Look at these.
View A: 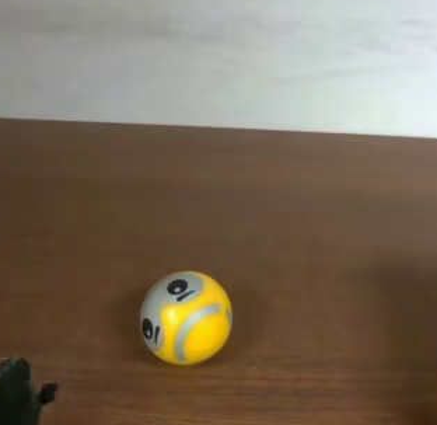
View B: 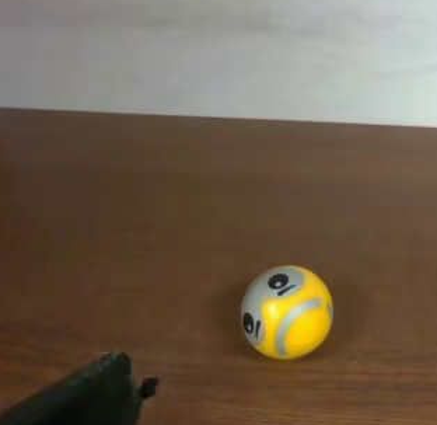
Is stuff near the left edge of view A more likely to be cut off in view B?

no

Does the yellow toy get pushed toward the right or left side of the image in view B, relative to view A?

right

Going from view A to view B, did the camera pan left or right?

left

